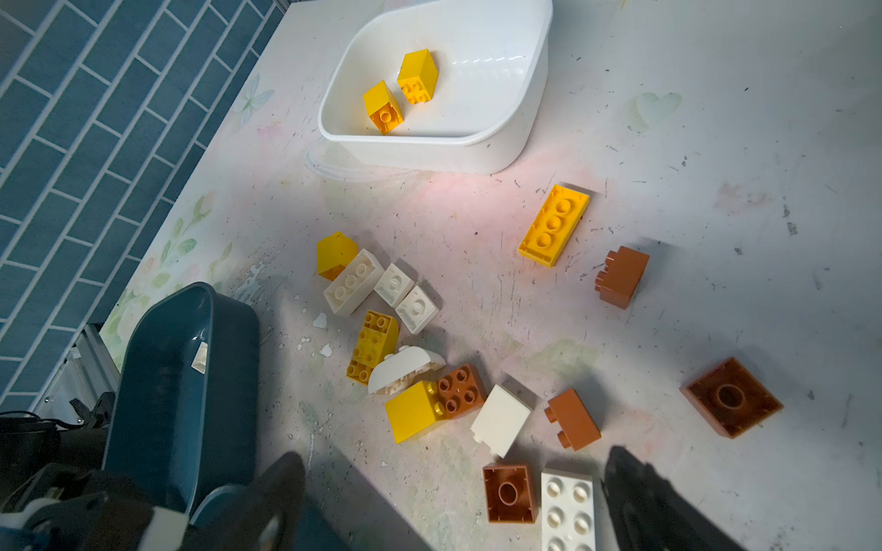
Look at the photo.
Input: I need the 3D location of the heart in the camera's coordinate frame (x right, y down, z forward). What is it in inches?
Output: (7.2, -5.8, 10.7)
